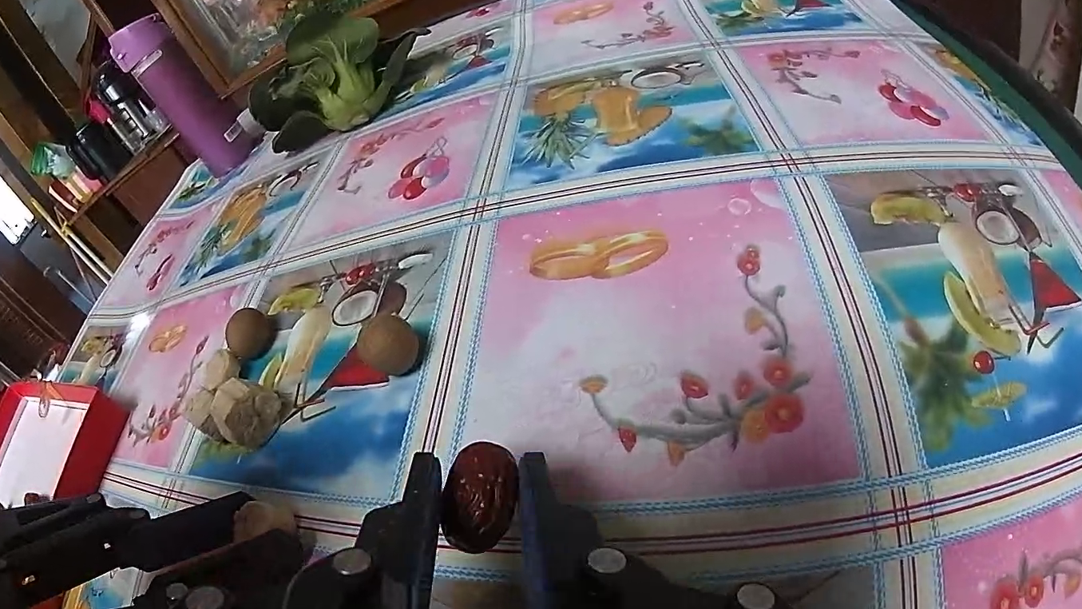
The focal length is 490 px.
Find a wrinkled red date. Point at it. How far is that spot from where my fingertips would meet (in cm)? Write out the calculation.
Where the fingertips would meet: at (482, 474), depth: about 12.9 cm
Wrinkled red date: at (481, 489), depth: about 11.4 cm
Forward = object depth - fingertip depth = 11.4 - 12.9 = -1.5 cm
Right of the fingertips: about 0.0 cm
Down from the fingertips: about -0.1 cm
Total distance = sqrt(forward^2 + right^2 + down^2) = sqrt((-1.5)^2 + 0.0^2 + (-0.1)^2) = 1.5 cm
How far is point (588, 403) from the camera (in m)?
0.15
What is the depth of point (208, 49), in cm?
113.3
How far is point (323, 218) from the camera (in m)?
0.29
